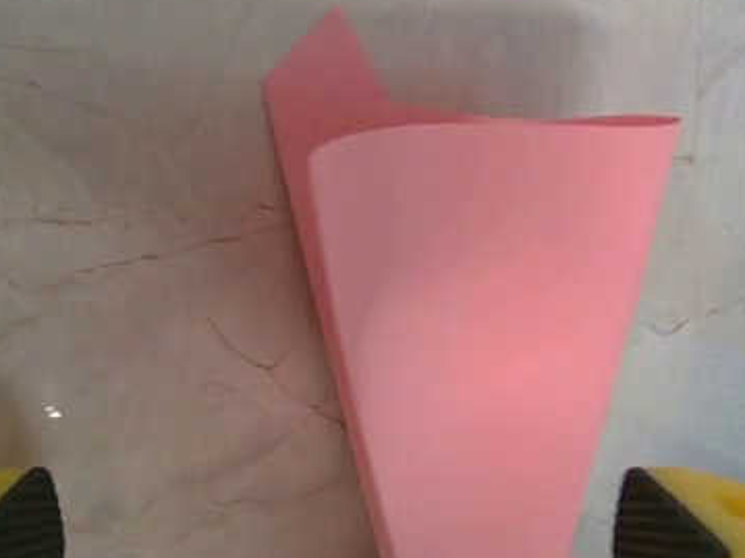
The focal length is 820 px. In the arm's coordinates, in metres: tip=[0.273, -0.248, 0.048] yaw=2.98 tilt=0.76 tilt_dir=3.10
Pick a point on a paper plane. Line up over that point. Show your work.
Paper plane: pixel (476, 326)
Spot straight below the gripper: (181, 399)
Error right in the image ≈ 0.043 m
Error up in the image ≈ 0.001 m
Image right, in the arm's axes = (cos(yaw), sin(yaw)) = (cos(2.98), sin(2.98)) = (-0.987, 0.161)
Image up, in the arm's axes = (-sin(yaw), cos(yaw)) = (-0.161, -0.987)
Move = error right · image right + error up · image up = 0.043 · (-0.987, 0.161) + 0.001 · (-0.161, -0.987) = (-0.043, 0.006) m
Target = tip + move = (0.273, -0.248) + (-0.043, 0.006) = (0.230, -0.242) m
Length of the move = √((-0.043)² + 0.006²) = 0.043 m
Lined up to begin with (within 0.02 m)? 0.043 ≥ 0.02, so no
